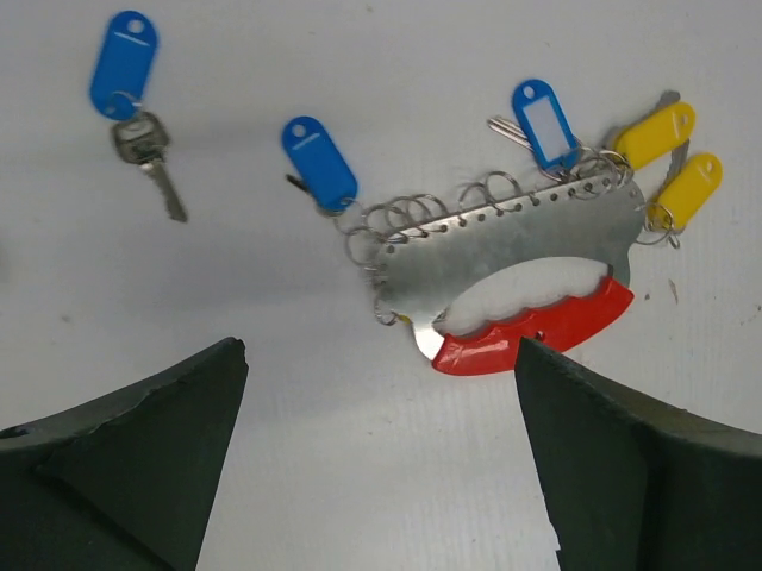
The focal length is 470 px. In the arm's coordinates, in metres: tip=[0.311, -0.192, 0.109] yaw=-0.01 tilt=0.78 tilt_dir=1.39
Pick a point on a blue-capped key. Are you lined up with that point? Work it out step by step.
Blue-capped key: pixel (538, 112)
Going straight down, the gripper lands at: (355, 305)
Gap right in the image ≈ 0.093 m
Gap up in the image ≈ 0.098 m
Image right, in the arm's axes = (cos(yaw), sin(yaw)) = (cos(-0.01), sin(-0.01)) = (1.000, -0.010)
Image up, in the arm's axes = (-sin(yaw), cos(yaw)) = (0.010, 1.000)
Move = gap right × image right + gap up × image up = 0.093 × (1.000, -0.010) + 0.098 × (0.010, 1.000) = (0.094, 0.097) m
Goal = tip + move = (0.311, -0.192) + (0.094, 0.097) = (0.405, -0.095) m
Length of the move = √(0.094² + 0.097²) = 0.135 m
Lined up (within 0.02 m)? 0.135 ≥ 0.02, so no
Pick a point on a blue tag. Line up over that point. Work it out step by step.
Blue tag: pixel (131, 42)
Going straight down, the gripper lands at: (355, 305)
Gap right in the image ≈ -0.101 m
Gap up in the image ≈ 0.122 m
Image right, in the arm's axes = (cos(yaw), sin(yaw)) = (cos(-0.01), sin(-0.01)) = (1.000, -0.010)
Image up, in the arm's axes = (-sin(yaw), cos(yaw)) = (0.010, 1.000)
Move = gap right × image right + gap up × image up = -0.101 × (1.000, -0.010) + 0.122 × (0.010, 1.000) = (-0.100, 0.123) m
Goal = tip + move = (0.311, -0.192) + (-0.100, 0.123) = (0.211, -0.069) m
Length of the move = √((-0.100)² + 0.123²) = 0.159 m
Lined up before moving (within 0.02 m)? 0.159 ≥ 0.02, so no
